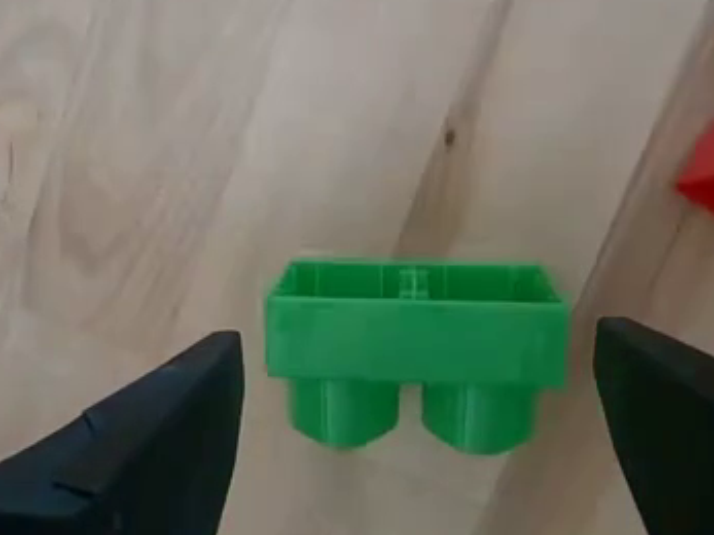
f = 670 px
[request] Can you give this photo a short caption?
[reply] A green toy block sits between two dark gripper fingers.
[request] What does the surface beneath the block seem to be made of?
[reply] It seems to be made of wood.
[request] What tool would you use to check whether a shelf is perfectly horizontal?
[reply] A spirit level.
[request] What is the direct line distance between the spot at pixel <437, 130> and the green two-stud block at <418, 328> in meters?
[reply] Just about 0.056 metres.
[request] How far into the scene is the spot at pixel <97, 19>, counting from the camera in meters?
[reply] The spot at pixel <97, 19> sits about 0.161 metres away.
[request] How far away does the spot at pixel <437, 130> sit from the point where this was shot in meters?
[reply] That's 0.160 metres.
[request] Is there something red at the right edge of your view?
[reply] Yes, partly in view.
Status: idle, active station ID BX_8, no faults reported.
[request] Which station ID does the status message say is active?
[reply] The active station ID is BX_8.
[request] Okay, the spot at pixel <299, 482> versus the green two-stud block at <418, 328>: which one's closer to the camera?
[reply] The green two-stud block at <418, 328> is closer to the camera.
